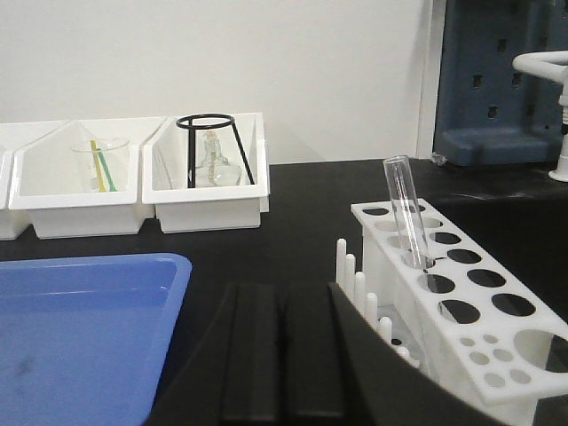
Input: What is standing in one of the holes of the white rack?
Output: A clear, ribbed tube is standing in one of the rack's holes.
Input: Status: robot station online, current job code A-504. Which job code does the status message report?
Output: The status message reports job code A-504.
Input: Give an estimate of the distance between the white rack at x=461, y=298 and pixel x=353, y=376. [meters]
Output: 0.218 meters
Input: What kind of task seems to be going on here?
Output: Handling laboratory glassware
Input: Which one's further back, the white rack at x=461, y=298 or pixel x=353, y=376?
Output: the white rack at x=461, y=298
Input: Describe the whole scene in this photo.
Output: A dark work surface holds a white rack with round holes and pegs, a blue tray, and white bins along the back. One of the bins holds a clear glass flask, and a clear tube stands in the rack. The dark gripper shows at the bottom edge of the view.
